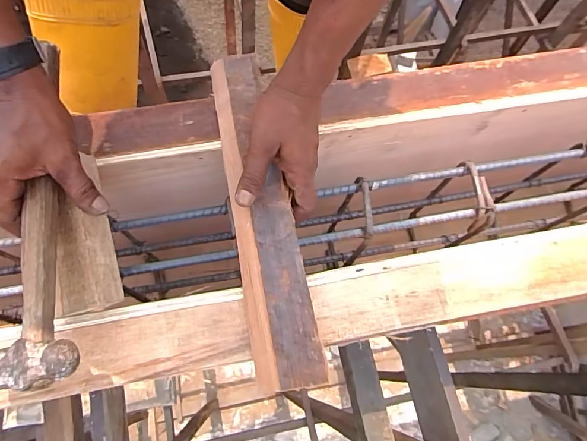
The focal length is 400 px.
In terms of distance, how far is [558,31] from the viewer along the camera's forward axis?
7.742ft

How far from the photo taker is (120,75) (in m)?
0.575

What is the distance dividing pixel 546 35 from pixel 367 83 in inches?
99.06

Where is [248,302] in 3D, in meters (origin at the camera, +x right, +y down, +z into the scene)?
(-0.043, 0.077, 0.374)

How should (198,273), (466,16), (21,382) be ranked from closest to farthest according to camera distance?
(21,382) → (198,273) → (466,16)

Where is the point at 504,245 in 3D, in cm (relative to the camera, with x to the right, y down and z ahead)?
(21.6, 2.6, 43.2)

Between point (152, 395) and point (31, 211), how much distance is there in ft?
4.648

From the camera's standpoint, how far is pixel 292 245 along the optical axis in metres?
0.385

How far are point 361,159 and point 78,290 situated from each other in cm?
36.3

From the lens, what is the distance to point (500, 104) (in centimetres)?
49.4

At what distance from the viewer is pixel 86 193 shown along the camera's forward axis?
13.36 inches

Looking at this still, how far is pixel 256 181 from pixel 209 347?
16.1 centimetres

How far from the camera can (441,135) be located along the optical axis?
0.529 meters

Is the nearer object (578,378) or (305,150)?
(305,150)

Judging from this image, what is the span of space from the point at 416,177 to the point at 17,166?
42.4cm

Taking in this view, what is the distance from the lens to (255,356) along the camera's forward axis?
0.361 metres

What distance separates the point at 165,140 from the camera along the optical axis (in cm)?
42.5

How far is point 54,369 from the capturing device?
0.858ft

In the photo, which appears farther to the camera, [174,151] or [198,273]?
[198,273]

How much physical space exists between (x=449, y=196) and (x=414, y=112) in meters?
0.196

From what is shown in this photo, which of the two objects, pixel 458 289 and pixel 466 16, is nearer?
pixel 458 289

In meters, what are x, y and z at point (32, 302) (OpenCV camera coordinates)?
(-0.200, 0.063, 0.289)

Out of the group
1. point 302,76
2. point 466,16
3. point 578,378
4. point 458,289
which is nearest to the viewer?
point 302,76
